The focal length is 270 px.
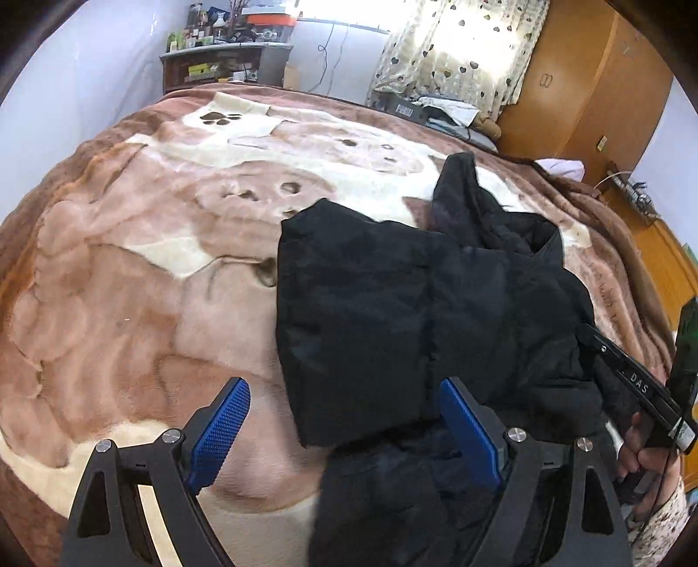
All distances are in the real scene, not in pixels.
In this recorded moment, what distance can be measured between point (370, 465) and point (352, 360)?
3.57 inches

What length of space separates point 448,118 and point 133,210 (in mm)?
1615

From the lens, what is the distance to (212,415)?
0.274 feet

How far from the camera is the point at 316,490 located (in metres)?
0.194

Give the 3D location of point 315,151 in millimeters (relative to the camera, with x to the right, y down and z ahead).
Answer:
(-67, -339, 520)

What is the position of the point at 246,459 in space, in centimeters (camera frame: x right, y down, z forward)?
(-8.6, 13.3, 19.4)

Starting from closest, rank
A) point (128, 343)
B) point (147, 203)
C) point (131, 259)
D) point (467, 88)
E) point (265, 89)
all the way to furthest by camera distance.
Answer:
point (128, 343) < point (131, 259) < point (147, 203) < point (265, 89) < point (467, 88)

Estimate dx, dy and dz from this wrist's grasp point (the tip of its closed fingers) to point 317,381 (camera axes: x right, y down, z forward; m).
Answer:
(-0.020, 0.019, 0.053)

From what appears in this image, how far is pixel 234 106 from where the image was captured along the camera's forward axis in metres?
0.586

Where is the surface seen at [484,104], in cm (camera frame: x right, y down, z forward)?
(92.5, -134.7, 124.3)

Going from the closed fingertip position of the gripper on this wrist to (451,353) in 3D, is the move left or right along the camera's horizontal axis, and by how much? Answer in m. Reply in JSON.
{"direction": "right", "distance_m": 0.084}

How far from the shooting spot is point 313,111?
26.22 inches

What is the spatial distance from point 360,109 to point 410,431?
101.1 centimetres

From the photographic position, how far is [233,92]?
648mm

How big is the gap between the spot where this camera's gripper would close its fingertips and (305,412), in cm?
6.8

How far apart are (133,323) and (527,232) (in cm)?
63.7

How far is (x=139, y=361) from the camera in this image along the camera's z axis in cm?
20.7

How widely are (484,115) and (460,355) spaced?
1.718m

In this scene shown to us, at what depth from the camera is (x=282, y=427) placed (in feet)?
0.725

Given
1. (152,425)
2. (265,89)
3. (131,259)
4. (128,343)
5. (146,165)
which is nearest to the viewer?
(152,425)

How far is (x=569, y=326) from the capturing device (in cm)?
19.7

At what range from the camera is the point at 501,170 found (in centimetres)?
79.5

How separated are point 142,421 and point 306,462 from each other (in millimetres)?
159

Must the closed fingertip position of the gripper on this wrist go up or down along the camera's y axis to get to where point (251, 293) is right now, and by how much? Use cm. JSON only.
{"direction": "up", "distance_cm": 4.8}

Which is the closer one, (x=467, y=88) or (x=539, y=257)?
(x=539, y=257)

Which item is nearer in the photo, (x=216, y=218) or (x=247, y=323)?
(x=247, y=323)

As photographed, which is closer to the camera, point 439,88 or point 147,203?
point 147,203
